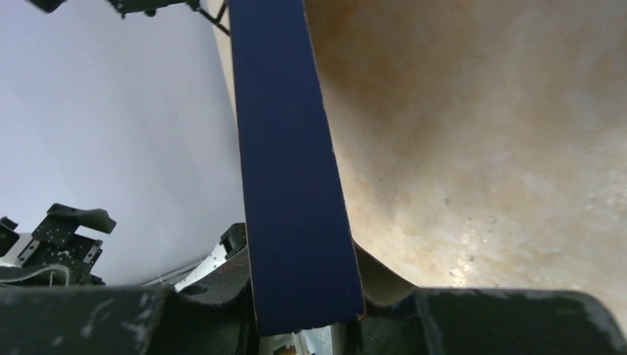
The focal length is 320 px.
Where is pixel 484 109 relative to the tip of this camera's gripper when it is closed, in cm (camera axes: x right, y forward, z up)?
(12.8, 8.1, 7.1)

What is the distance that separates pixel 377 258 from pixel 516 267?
0.708ft

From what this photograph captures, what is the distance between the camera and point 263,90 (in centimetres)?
8.2

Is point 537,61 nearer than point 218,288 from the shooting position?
No

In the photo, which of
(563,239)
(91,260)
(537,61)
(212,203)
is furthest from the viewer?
(212,203)

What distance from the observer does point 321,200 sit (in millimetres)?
71

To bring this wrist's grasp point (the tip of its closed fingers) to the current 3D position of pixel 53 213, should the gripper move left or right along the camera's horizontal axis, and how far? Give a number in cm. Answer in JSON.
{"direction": "left", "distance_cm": 42.6}

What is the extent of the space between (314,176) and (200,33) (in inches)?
35.17

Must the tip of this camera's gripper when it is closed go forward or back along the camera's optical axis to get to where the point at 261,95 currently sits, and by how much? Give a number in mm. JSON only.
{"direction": "back", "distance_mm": 68}

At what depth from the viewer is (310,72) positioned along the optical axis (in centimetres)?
8.4

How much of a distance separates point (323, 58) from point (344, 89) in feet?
0.168

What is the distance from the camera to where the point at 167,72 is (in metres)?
0.827

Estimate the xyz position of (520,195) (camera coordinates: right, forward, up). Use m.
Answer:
(0.149, 0.228, -0.011)

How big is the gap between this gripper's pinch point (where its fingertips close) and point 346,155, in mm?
290

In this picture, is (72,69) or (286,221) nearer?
(286,221)

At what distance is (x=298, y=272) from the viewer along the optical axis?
6.7 cm

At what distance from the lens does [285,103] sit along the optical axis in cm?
8.0

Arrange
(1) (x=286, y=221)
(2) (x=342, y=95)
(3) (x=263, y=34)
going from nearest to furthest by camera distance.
(1) (x=286, y=221) → (3) (x=263, y=34) → (2) (x=342, y=95)

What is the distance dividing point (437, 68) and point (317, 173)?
0.733 feet

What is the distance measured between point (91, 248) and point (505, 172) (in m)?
0.611

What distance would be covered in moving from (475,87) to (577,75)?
6.4 cm

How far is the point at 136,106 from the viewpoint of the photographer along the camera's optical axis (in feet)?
2.706

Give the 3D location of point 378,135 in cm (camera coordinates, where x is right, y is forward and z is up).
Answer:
(7.1, 35.3, 4.8)

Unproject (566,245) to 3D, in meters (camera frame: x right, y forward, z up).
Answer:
(0.169, 0.211, -0.044)

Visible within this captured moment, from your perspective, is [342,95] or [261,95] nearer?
[261,95]

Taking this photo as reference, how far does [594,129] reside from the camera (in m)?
0.176

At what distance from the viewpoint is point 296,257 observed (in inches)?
2.67
